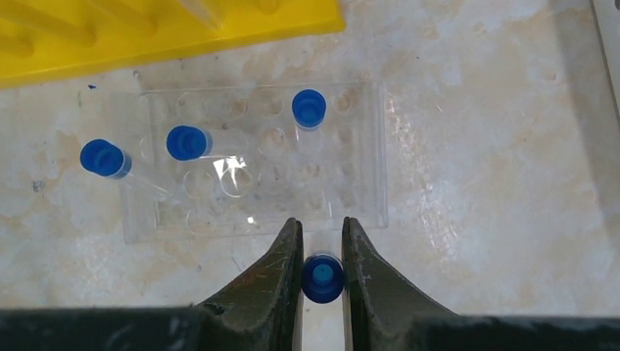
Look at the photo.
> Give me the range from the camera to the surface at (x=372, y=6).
236mm.
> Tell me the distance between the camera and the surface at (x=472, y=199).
250mm.
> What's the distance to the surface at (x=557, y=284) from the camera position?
256mm.
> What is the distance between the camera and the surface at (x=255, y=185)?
248mm.
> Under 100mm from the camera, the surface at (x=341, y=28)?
No.
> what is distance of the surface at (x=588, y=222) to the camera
252mm.
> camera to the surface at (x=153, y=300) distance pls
256mm.
